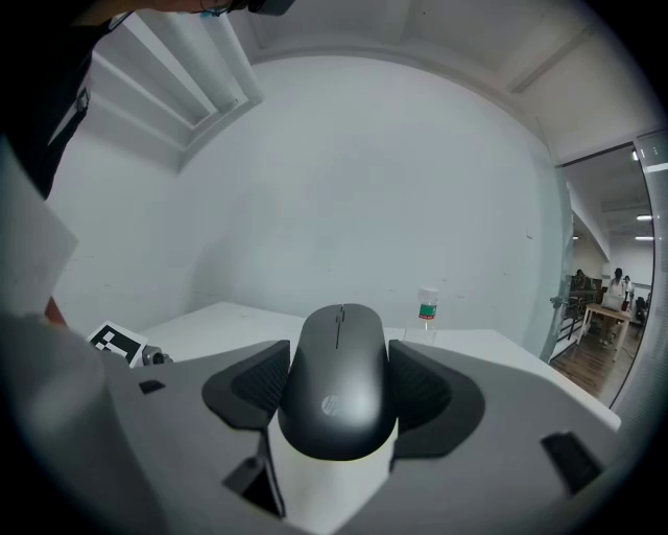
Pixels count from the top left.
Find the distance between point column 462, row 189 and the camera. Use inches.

24.2

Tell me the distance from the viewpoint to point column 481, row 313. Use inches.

26.4

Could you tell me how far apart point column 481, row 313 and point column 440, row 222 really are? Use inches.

22.3

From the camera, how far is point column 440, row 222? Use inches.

25.1

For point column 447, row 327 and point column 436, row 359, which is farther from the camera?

point column 447, row 327

